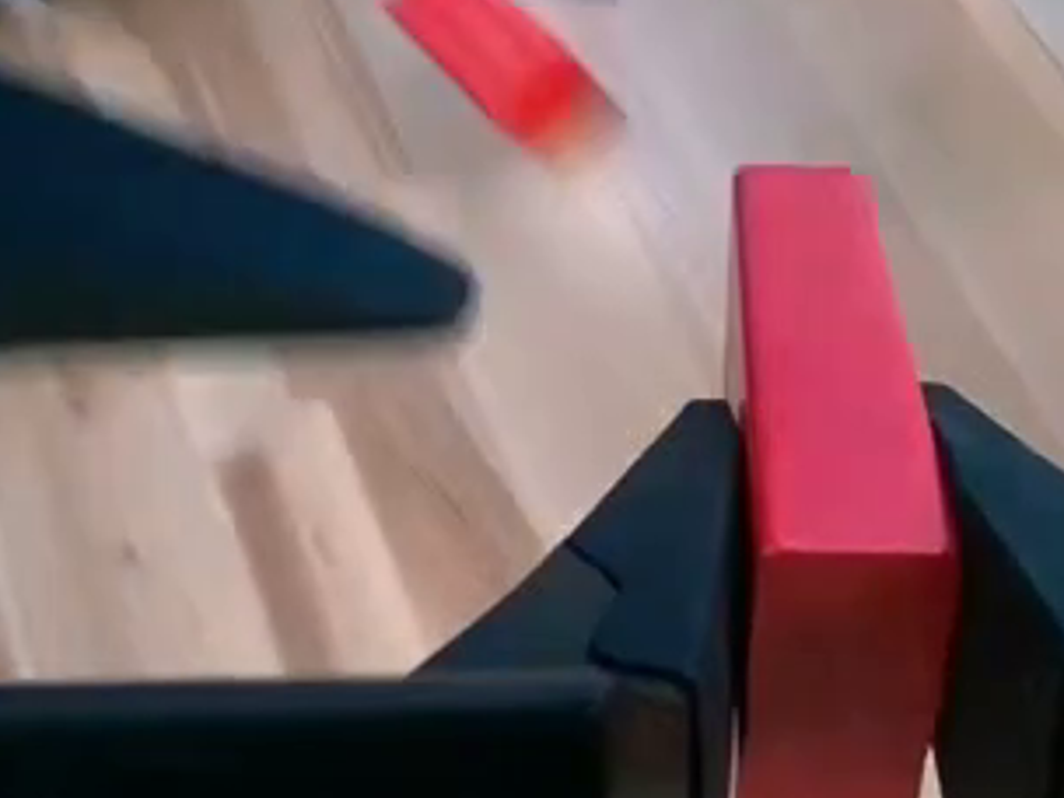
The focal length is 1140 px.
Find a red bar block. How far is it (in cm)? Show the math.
Location: (827, 404)
Opposite edges: (748, 492), (948, 491)
Size in the image = sqrt((948 - 748)^2 + (492 - 491)^2) = 200 px
Actual size: about 1.5 cm
Depth = focal length * actual size / size in the image = 1140 * 1.5 / 200 = 8.6 cm
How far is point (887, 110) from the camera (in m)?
0.322
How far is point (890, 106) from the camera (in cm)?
32.2
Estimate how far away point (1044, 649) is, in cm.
6.3
